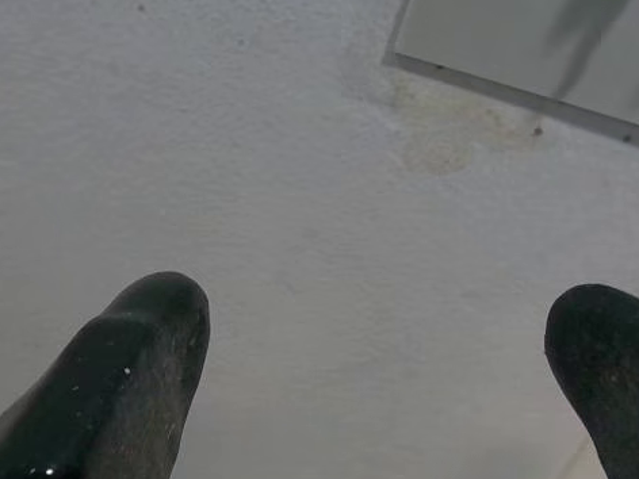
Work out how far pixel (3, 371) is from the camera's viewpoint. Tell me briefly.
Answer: Depth: 37 cm.
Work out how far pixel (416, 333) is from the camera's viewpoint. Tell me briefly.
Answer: Depth: 38 cm.
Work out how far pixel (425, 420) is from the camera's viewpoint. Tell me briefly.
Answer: Depth: 43 cm.
